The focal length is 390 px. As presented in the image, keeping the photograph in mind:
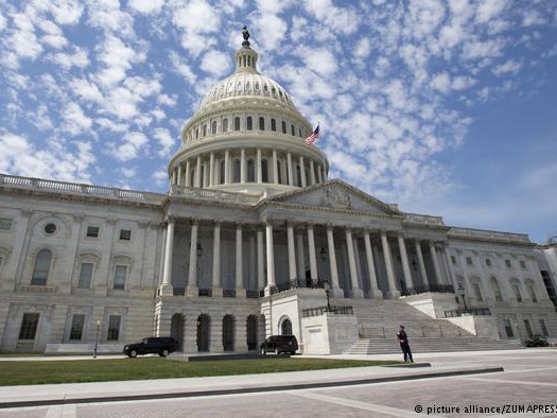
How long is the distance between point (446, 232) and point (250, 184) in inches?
1055

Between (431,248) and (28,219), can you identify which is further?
(431,248)

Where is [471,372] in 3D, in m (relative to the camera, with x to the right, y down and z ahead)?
(6.10, 5.17, 12.14)

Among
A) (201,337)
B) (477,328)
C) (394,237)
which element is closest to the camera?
(477,328)

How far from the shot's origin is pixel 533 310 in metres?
54.1

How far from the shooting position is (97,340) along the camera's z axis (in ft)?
103

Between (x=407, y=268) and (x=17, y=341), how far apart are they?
38618 millimetres

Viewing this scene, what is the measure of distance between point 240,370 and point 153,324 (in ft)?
80.9

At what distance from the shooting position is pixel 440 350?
2715cm

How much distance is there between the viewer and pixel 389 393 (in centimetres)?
866

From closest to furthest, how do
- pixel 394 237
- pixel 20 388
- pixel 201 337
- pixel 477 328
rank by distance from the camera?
pixel 20 388 → pixel 477 328 → pixel 201 337 → pixel 394 237

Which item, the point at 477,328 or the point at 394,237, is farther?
the point at 394,237

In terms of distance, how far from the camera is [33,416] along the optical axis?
6.79 meters

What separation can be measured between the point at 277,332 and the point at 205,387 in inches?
1004

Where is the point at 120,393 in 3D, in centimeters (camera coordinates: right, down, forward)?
(-354, 413, 871)

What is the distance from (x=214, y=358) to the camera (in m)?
22.6

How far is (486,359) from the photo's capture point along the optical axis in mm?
18184

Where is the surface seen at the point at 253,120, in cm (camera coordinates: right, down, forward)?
(-404, -1414, 6170)

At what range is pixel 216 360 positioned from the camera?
71.2 feet

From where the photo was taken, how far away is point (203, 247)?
42304mm

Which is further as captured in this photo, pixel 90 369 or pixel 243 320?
pixel 243 320

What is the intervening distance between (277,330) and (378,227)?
1735 cm

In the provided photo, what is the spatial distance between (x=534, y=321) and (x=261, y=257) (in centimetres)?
4079
